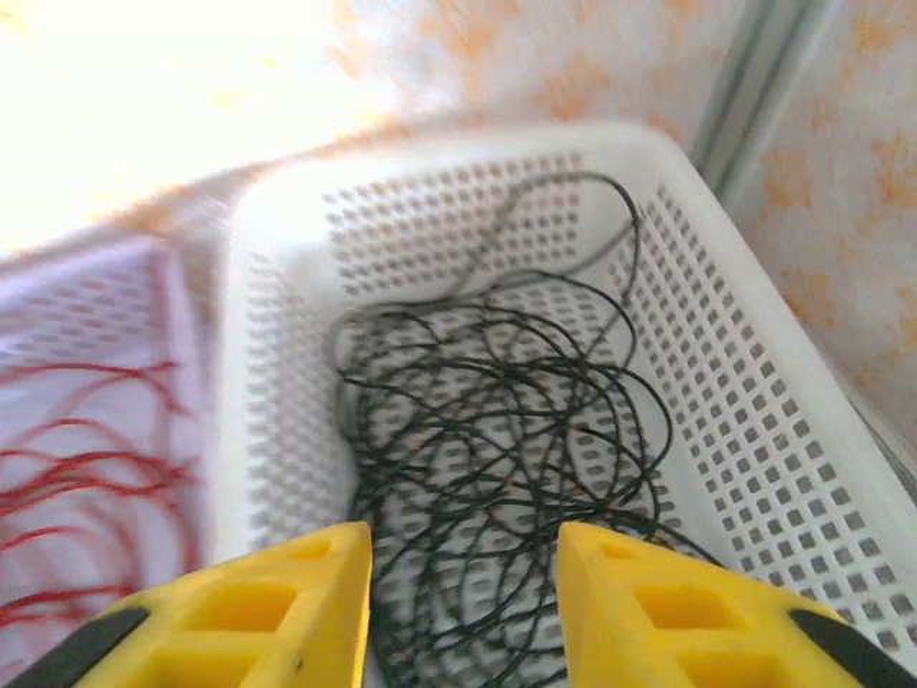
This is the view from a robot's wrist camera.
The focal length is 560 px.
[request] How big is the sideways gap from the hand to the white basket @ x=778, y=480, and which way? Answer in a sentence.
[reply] The off-center distance of the white basket @ x=778, y=480 from the gripper centerline is 14.8 cm to the right.
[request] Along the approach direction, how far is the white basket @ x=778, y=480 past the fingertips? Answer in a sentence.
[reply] Looking down the gripper's axis, the fingertips are behind the white basket @ x=778, y=480 by 13.8 cm.
